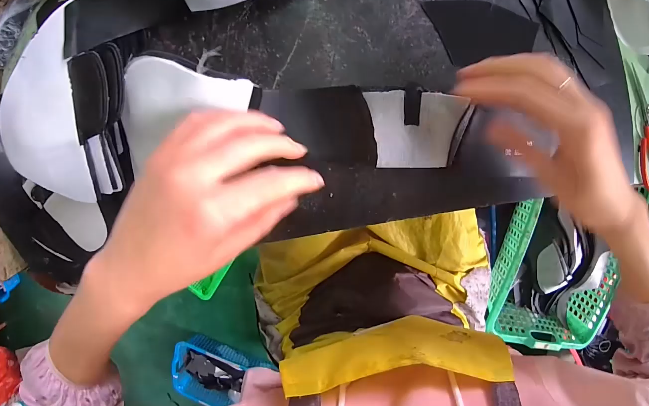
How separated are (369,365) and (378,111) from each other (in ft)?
0.62

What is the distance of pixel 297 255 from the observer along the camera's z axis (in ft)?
1.19

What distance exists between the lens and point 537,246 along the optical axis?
0.50 meters

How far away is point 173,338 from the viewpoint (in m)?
1.28

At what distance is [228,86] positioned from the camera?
0.675 ft

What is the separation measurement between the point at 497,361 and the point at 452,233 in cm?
17.4

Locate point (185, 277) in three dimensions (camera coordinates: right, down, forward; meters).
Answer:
(-0.081, 0.041, 0.160)

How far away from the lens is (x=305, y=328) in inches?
14.58

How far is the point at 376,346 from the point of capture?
217 mm

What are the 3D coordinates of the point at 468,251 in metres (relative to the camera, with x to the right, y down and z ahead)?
(0.188, 0.060, 0.362)

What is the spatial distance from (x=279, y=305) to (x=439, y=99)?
0.32m

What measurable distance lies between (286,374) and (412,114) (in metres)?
0.23

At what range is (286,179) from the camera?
17.7 centimetres

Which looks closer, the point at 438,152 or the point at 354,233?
the point at 438,152

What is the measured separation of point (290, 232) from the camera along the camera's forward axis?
267 mm

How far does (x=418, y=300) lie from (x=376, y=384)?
5.70 inches

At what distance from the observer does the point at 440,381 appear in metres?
0.20

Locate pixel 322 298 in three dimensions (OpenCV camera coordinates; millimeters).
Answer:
(-3, 120, 375)

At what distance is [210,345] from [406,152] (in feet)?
4.07

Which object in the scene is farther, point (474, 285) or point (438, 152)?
point (474, 285)
